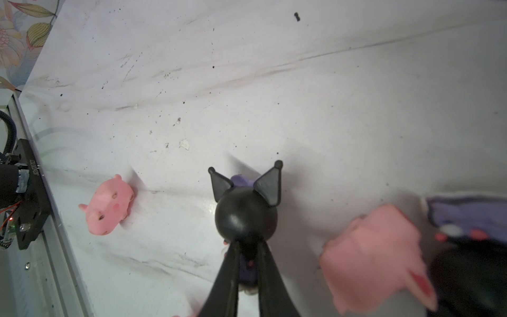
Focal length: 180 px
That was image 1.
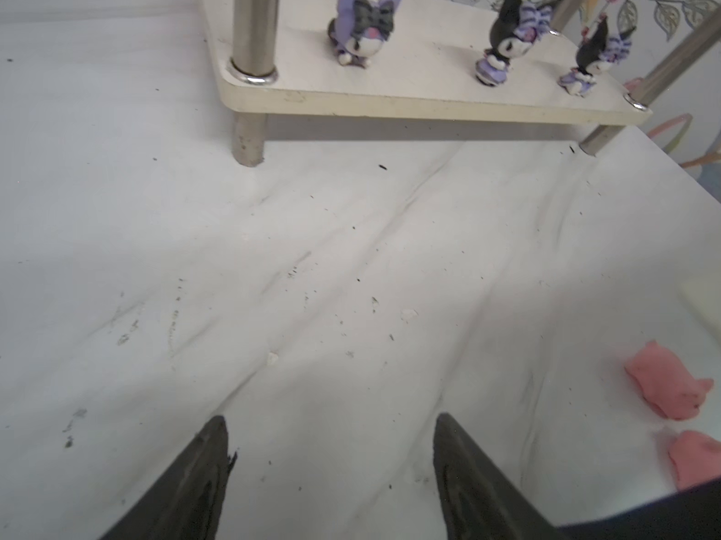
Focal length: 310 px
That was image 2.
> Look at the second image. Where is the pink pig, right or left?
right
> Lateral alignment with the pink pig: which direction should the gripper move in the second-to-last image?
left
